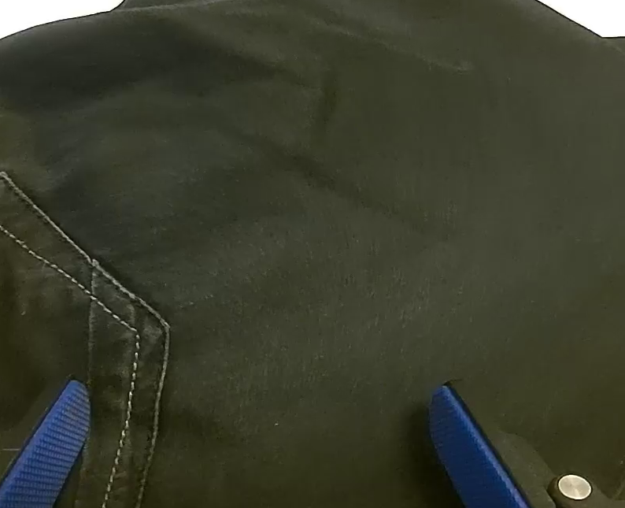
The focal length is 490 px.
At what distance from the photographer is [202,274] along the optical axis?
5.45 inches

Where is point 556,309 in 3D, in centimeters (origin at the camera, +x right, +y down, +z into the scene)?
(8.3, 1.8, 14.9)

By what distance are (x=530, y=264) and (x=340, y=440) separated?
8.7 cm

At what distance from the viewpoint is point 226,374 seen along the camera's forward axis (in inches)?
5.05

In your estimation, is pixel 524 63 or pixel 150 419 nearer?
pixel 150 419

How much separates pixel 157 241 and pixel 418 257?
0.264ft

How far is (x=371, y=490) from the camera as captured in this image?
0.119m

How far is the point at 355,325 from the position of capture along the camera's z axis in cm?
13.8

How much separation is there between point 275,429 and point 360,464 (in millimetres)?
25

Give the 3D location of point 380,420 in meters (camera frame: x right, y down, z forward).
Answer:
(0.019, 0.045, 0.128)

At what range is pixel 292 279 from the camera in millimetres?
141

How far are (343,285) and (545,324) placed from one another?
0.228ft

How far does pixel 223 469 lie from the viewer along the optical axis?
0.119 metres

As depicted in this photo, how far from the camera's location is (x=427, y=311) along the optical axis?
0.144m

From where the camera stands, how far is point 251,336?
133 mm

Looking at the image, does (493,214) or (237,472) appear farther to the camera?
(493,214)

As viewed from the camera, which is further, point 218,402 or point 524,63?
point 524,63

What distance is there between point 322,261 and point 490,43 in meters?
0.128

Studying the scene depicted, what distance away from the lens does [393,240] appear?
0.153m

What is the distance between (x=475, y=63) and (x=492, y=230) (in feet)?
0.254

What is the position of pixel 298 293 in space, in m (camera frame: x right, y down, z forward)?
(-0.004, 0.011, 0.139)
